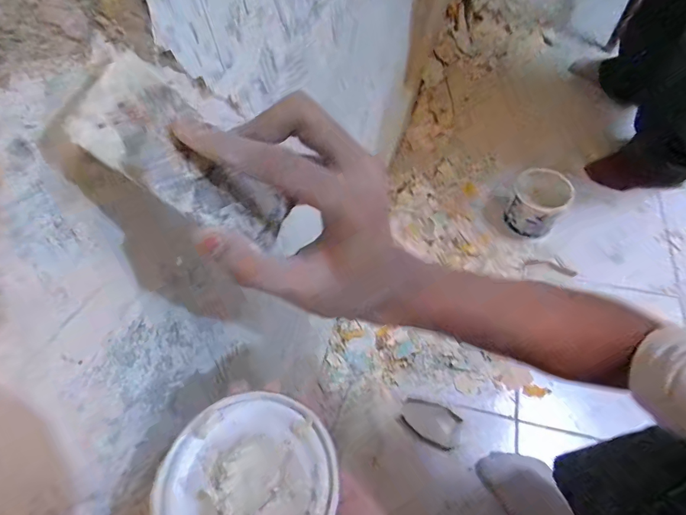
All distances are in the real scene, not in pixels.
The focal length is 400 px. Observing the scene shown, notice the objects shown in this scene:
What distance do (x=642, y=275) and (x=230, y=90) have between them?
3.022ft

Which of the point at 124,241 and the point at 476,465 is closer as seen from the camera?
the point at 124,241

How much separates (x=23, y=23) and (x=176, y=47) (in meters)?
0.078

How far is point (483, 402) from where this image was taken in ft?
2.347

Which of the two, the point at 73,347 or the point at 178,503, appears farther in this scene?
the point at 178,503

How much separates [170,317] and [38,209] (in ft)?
0.404

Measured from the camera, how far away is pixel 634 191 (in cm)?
96.1

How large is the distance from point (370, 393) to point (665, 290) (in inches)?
25.70

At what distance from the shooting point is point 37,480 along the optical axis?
0.638 feet

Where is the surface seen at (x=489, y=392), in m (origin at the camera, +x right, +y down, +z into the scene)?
(0.262, 0.240, 0.721)

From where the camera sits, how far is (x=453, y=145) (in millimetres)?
1044

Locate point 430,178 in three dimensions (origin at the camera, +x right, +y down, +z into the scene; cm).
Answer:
(20.9, -18.9, 97.0)

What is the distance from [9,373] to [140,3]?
0.170 meters

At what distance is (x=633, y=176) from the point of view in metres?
1.070

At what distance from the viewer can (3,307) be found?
157 millimetres

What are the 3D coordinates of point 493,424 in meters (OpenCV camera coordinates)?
(0.261, 0.289, 0.702)

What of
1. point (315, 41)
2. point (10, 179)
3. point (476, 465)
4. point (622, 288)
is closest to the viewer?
point (10, 179)

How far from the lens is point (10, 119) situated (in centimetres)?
14.2

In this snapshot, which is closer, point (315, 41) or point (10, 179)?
point (10, 179)

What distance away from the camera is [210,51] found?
24.0cm

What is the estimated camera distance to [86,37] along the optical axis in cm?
16.3

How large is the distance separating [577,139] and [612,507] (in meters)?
1.017

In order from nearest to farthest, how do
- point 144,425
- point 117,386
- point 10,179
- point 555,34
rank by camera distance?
1. point 10,179
2. point 117,386
3. point 144,425
4. point 555,34
